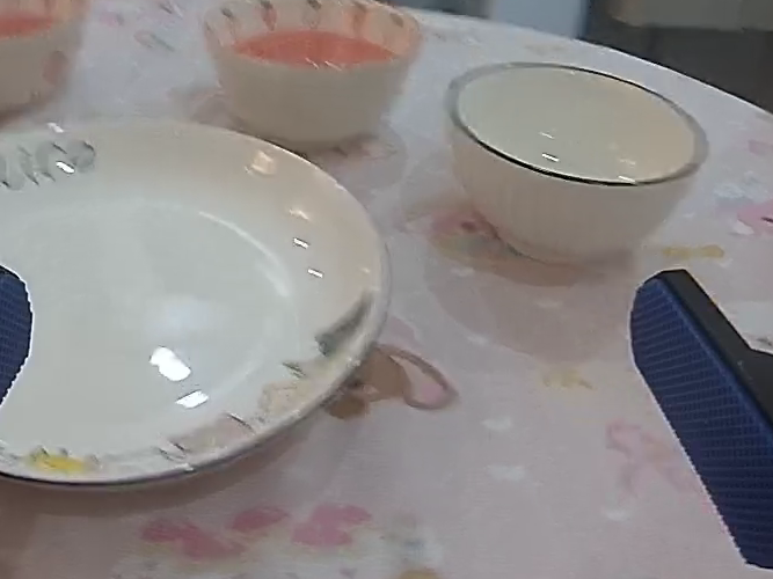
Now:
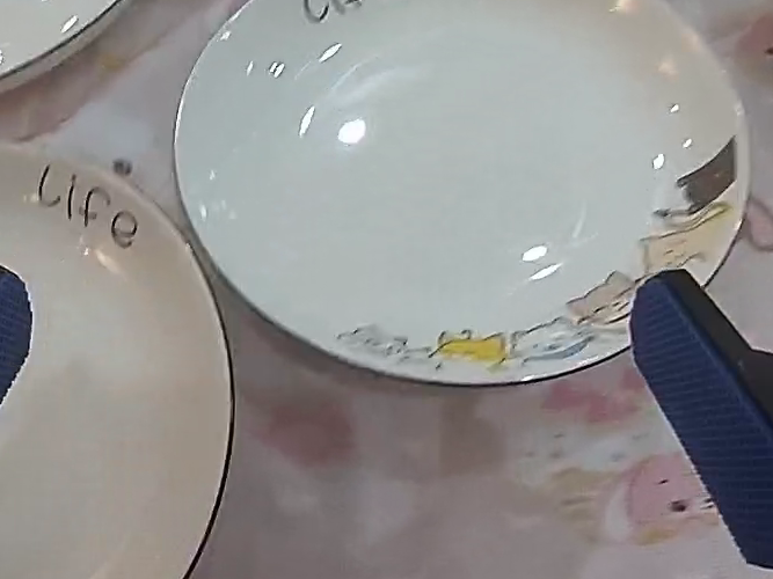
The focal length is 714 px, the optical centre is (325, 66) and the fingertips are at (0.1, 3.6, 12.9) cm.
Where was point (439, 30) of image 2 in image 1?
[112, 200]
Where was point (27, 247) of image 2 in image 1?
out of view
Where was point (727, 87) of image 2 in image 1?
[375, 249]
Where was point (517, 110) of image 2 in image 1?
[167, 271]
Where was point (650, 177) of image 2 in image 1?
[284, 331]
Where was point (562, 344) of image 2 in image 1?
[155, 472]
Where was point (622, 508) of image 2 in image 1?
out of view
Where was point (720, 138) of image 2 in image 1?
[353, 294]
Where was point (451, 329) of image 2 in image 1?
[49, 447]
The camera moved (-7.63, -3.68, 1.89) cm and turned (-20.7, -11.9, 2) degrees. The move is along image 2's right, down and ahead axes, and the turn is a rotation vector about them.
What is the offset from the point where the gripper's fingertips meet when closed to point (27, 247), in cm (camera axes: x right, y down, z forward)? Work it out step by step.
In image 1: out of view, so can't triangulate
Depth ≈ 23.5 cm
Right of the camera ≈ -10.7 cm
Down from the camera ≈ 6.5 cm
Offset = (right, down, depth) - fingertips = (-10.7, 6.5, 23.5) - (0.1, 3.6, 12.9) = (-10.8, 2.9, 10.6) cm
Between the fingers? no
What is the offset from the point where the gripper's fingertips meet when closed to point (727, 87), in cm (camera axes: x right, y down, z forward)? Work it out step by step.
In image 1: (375, 249)
Lens distortion: too large to triangulate
Depth ≈ 23.1 cm
Right of the camera ≈ 14.6 cm
Down from the camera ≈ 0.8 cm
Offset = (right, down, depth) - fingertips = (14.6, 0.8, 23.1) - (0.1, 3.6, 12.9) = (14.5, -2.8, 10.2) cm
Between the fingers? no
